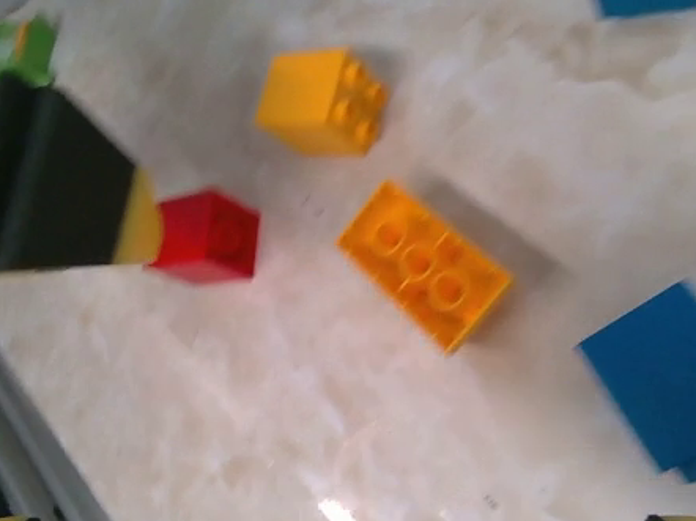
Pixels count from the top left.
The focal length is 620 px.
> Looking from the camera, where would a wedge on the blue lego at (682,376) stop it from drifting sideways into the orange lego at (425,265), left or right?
Left.
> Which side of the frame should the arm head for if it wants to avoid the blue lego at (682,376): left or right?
Left.
